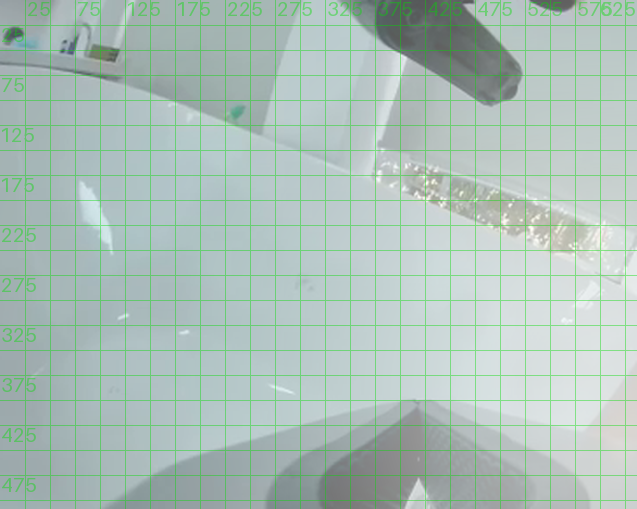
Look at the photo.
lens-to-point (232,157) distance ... 21.1 in.
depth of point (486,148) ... 19.0 in.
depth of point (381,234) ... 15.9 in.
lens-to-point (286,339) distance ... 19.4 in.
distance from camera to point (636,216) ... 12.4 in.
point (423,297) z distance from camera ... 14.9 in.
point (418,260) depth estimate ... 14.9 in.
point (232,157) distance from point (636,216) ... 35.2 in.
